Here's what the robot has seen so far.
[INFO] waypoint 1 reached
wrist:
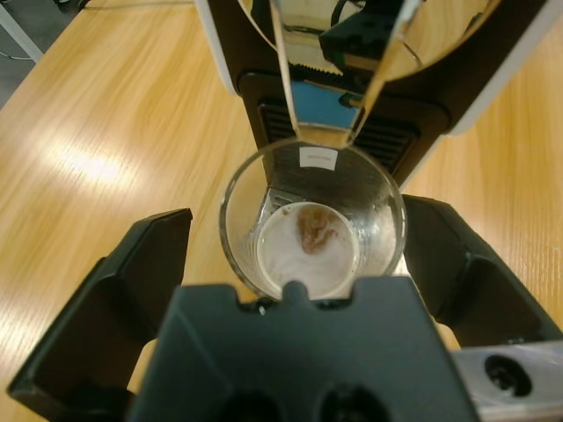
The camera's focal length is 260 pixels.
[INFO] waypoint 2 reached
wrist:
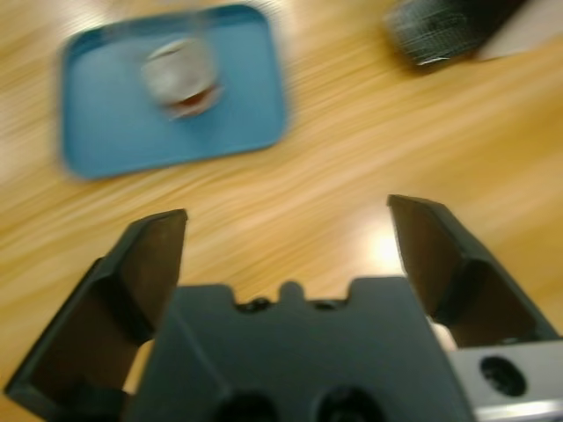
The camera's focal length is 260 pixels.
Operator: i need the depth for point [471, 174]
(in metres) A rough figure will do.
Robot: Close to 0.28 m.
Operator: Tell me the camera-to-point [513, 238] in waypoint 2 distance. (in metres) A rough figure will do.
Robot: About 0.27 m.
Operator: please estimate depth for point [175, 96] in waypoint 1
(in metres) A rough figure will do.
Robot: 0.26 m or so.
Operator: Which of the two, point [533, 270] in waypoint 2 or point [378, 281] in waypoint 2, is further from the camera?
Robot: Point [533, 270] in waypoint 2, it's more distant.
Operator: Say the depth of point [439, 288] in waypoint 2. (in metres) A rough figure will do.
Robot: Looks like 0.08 m.
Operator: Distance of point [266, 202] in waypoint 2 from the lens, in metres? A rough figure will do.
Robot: About 0.27 m.
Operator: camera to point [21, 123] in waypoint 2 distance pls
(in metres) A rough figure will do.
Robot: Looks like 0.28 m.
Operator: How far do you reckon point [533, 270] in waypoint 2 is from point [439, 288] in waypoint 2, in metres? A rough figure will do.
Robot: Best guess: 0.28 m.
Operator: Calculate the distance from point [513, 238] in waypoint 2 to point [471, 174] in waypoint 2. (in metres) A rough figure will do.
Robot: 0.08 m
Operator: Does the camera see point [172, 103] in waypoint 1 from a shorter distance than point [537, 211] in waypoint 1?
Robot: no
